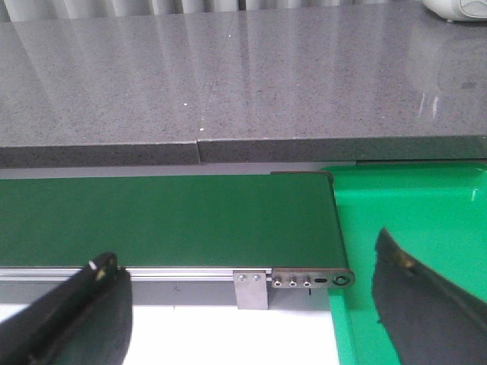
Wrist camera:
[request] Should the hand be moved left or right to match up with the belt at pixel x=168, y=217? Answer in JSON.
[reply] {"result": "left"}
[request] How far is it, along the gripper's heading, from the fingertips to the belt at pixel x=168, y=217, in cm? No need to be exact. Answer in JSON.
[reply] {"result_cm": 30}
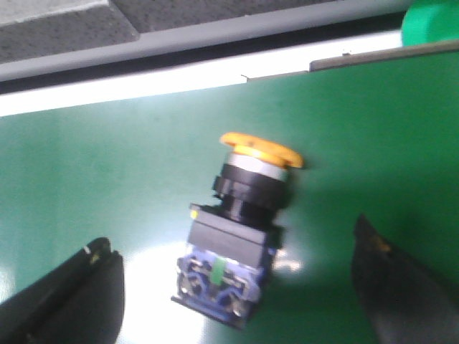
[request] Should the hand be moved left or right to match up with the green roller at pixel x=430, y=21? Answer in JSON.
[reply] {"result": "right"}
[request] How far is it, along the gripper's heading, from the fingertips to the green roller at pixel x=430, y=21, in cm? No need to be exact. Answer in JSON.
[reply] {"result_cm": 12}
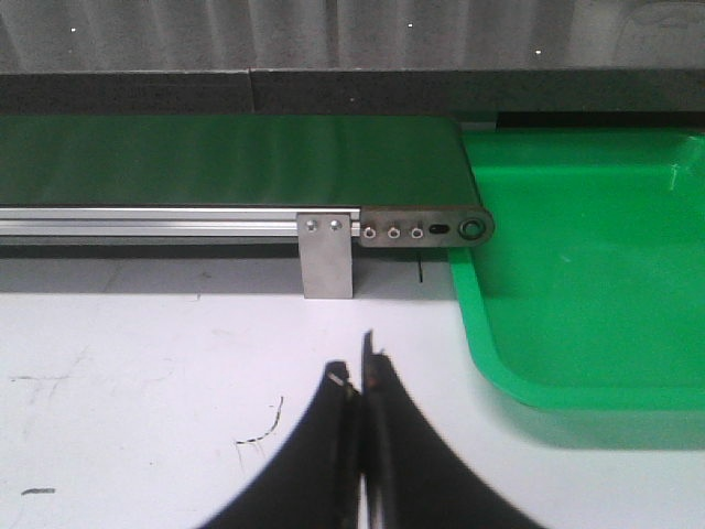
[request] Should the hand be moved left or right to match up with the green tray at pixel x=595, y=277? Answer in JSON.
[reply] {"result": "right"}
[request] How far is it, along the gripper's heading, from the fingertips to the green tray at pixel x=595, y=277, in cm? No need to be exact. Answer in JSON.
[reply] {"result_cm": 25}
